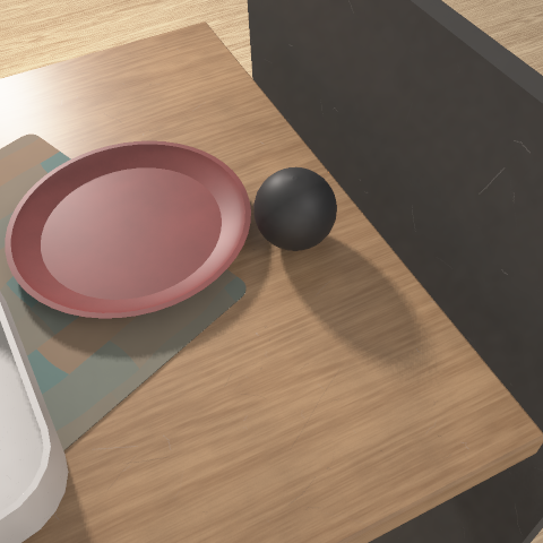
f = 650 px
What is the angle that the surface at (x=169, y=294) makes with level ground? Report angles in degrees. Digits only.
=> 26
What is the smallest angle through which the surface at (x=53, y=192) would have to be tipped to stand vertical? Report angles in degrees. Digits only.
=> 64
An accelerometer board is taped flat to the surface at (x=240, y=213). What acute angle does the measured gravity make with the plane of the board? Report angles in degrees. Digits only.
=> 61
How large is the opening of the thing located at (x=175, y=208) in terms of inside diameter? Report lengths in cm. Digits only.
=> 19.5
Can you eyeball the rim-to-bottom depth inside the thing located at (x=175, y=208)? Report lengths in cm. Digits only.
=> 1.1
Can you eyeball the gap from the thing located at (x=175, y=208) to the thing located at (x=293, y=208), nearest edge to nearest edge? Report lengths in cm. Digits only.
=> 0.8
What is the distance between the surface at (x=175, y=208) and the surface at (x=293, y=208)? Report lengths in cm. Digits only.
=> 12.8
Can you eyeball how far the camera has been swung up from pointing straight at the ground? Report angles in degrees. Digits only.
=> 40
